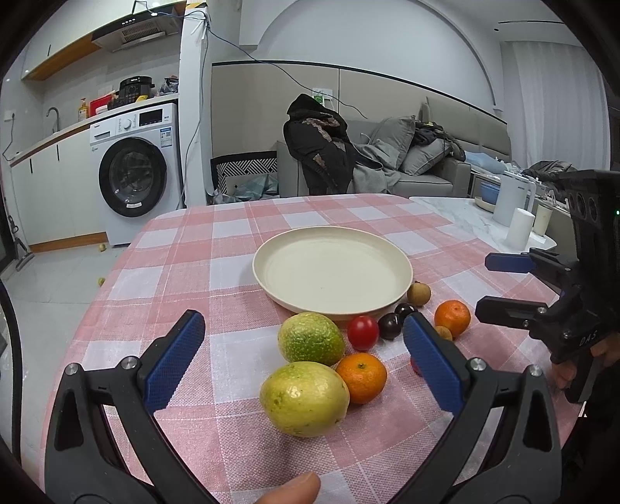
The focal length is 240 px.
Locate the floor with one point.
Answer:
[72, 279]

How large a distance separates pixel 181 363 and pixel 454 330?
0.255m

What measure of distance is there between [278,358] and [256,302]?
0.091 m

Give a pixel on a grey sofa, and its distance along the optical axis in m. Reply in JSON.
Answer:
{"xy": [423, 188], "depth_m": 1.551}

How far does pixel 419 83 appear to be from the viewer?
6.047 ft

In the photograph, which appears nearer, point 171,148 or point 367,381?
point 367,381

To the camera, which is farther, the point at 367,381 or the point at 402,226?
the point at 402,226

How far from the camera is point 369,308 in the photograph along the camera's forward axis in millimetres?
277

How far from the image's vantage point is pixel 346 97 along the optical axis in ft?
5.898

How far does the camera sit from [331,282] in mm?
324

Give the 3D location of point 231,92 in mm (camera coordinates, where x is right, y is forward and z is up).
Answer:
(-587, 1593, 1230)

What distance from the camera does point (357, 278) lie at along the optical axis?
13.02 inches

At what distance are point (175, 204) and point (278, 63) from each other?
1.381 metres

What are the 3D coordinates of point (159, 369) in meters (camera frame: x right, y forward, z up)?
(-0.050, 0.063, -0.044)

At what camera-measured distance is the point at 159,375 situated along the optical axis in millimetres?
62

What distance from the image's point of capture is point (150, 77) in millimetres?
1252

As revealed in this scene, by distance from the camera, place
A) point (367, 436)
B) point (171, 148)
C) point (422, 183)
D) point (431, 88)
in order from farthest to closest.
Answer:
point (431, 88)
point (422, 183)
point (171, 148)
point (367, 436)

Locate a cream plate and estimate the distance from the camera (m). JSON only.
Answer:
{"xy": [267, 256], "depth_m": 0.359}

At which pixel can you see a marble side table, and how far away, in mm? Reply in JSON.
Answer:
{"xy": [461, 217], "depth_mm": 887}

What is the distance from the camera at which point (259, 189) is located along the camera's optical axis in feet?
6.710

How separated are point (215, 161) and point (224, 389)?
201.4 centimetres
